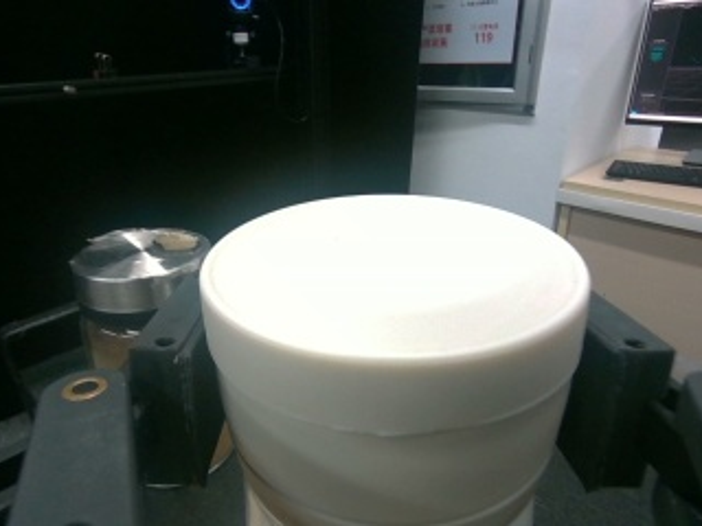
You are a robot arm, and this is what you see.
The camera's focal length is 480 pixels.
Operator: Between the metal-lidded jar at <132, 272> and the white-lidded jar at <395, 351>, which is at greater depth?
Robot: metal-lidded jar
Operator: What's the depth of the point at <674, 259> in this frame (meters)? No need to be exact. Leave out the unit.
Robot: 1.2
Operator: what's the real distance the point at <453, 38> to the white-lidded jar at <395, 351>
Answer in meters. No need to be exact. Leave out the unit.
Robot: 1.5
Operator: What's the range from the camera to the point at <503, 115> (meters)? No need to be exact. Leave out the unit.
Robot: 1.4
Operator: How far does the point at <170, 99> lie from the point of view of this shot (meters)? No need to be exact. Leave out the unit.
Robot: 1.2
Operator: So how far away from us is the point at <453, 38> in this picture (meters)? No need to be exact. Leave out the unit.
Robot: 1.4
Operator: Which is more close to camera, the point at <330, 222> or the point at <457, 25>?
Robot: point at <330, 222>
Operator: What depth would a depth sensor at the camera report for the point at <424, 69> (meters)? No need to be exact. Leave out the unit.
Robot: 1.5
